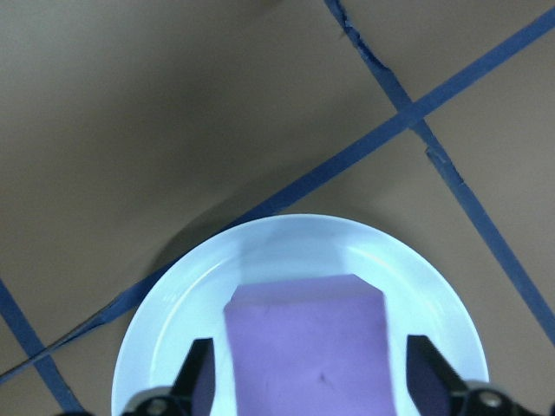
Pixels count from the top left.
What is the depth value of the point at x=41, y=23? Report lengths in meters. Roughly is fine. -> The depth is 0.22 meters.
Depth of the point at x=450, y=122 from the viewer? Report lengths in meters. Roughly is fine. -> Roughly 0.23 meters.
How long would a straight line from the point at x=450, y=122 to the point at x=429, y=236 be? Report lengths in meters. Roughly is fine. -> Approximately 0.07 meters.
What is the depth value of the point at x=29, y=348? Report lengths in meters. Roughly is fine. -> Looks like 0.22 meters.
How far is the point at x=429, y=236 from me, looking through this camera? Report lengths in meters. Roughly is fine. -> Somewhere near 0.23 meters.
Estimate the distance from the camera to the point at x=519, y=159. Report lengths in meters. Roughly is fine. -> Roughly 0.23 meters.
What's the 3D distance the point at x=29, y=348 to the point at x=298, y=100? Report lengths in meters. Roughly is fine. -> That's roughly 0.21 meters.
How far back from the lens is the point at x=298, y=100? Report lengths in meters. Roughly is fine. -> Depth: 0.23 meters.
